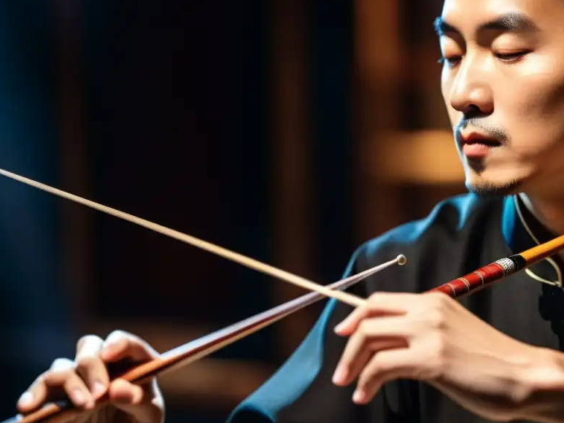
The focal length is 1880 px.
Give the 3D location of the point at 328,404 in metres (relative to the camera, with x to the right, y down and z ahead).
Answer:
(0.07, 0.29, 2.84)

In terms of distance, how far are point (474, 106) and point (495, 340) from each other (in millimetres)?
592

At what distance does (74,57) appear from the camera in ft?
21.0

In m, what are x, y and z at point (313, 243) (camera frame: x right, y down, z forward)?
(0.10, 0.10, 6.00)

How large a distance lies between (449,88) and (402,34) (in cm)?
320

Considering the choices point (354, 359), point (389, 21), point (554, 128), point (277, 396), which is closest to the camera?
point (354, 359)

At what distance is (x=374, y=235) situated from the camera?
5.78m

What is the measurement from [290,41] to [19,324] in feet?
4.53

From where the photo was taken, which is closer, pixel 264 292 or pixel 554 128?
pixel 554 128

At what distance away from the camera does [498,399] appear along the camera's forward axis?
6.25 ft

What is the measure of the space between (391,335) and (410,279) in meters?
1.10

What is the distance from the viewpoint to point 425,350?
1.87 metres

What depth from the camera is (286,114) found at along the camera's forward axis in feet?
19.6

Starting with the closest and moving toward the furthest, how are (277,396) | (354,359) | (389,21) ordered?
(354,359)
(277,396)
(389,21)

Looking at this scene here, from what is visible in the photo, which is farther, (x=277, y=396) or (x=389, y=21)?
(x=389, y=21)

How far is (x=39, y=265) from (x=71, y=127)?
491mm

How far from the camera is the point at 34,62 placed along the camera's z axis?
6403 mm

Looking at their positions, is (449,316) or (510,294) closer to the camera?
(449,316)

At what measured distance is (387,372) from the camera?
1.87 metres

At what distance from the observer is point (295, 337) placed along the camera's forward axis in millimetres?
5915

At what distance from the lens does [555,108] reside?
2427 millimetres

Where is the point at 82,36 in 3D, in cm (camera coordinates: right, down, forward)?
(-68, -59, 640)

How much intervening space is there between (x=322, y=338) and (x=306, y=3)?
10.1ft
